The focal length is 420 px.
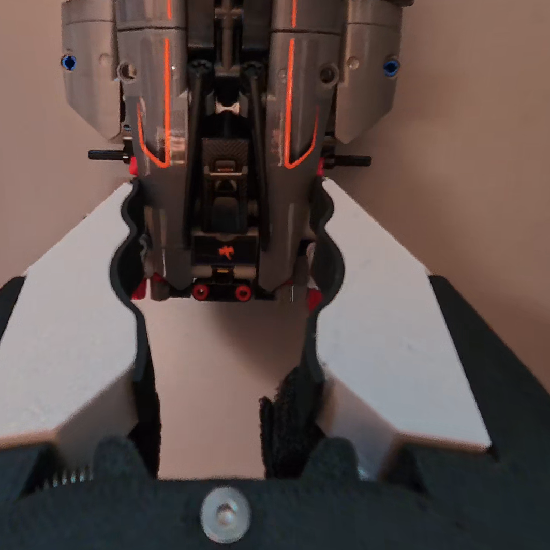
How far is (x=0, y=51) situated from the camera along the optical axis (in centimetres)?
16.0

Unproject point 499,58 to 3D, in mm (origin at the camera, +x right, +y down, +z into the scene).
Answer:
(95, -96, 183)

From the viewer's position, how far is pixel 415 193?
0.199 metres

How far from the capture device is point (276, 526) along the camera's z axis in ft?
0.172

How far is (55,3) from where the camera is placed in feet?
0.514

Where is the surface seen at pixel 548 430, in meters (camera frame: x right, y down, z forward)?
(0.039, 0.022, 0.070)

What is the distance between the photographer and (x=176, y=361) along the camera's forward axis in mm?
215

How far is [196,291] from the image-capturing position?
154 mm

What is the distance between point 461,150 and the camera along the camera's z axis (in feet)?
0.637

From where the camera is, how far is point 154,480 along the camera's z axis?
0.055m

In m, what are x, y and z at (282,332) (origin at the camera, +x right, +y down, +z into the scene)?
(0.001, 0.026, 0.215)

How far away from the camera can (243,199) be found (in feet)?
0.434
